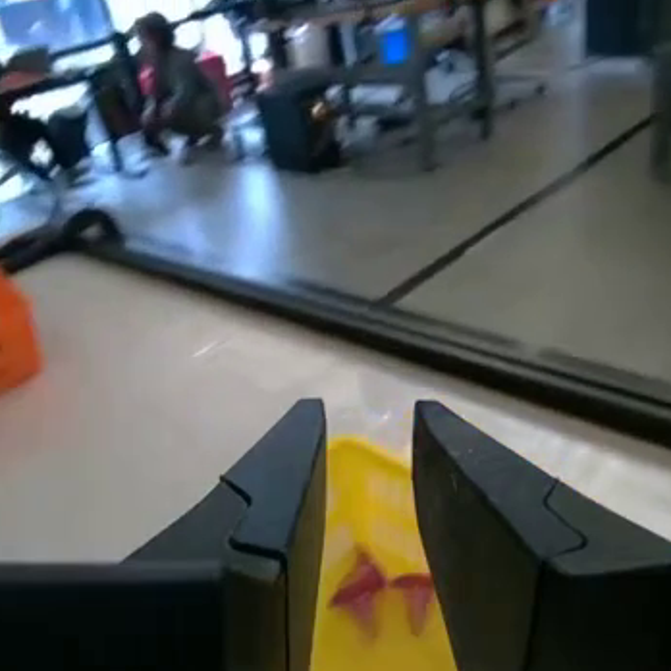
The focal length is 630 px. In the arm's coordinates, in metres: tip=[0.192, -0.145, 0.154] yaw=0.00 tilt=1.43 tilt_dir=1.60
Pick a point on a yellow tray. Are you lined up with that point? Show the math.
Yellow tray: pixel (371, 506)
Going straight down, the gripper lands: below the image
Gap right in the image ≈ -0.015 m
Gap up in the image ≈ 0.121 m
Image right, in the arm's axes = (cos(yaw), sin(yaw)) = (cos(0.00), sin(0.00)) = (1.000, 0.000)
Image up, in the arm's axes = (-sin(yaw), cos(yaw)) = (0.000, 1.000)
Move = gap right × image right + gap up × image up = -0.015 × (1.000, 0.000) + 0.121 × (0.000, 1.000) = (-0.015, 0.121) m
Target = tip + move = (0.192, -0.145) + (-0.015, 0.121) = (0.177, -0.024) m
Distance to move = √((-0.015)² + 0.121²) = 0.122 m
Lined up (within 0.02 m)? 0.122 ≥ 0.02, so no
